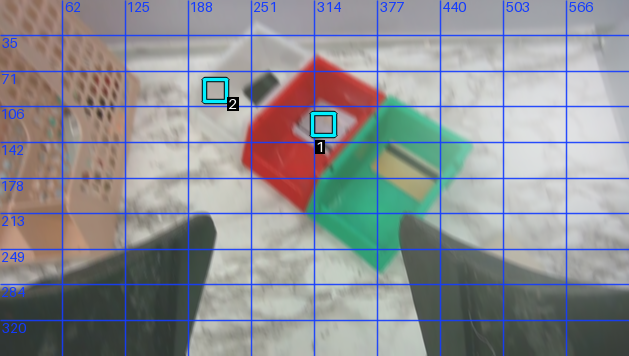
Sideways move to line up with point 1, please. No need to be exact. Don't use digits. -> Right: seventeen millimetres.
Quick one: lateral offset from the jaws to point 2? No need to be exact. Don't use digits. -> Left: one hundred fifty millimetres.
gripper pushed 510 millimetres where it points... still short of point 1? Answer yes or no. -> No.
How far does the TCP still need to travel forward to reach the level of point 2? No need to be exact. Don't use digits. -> Three hundred forty-two millimetres.
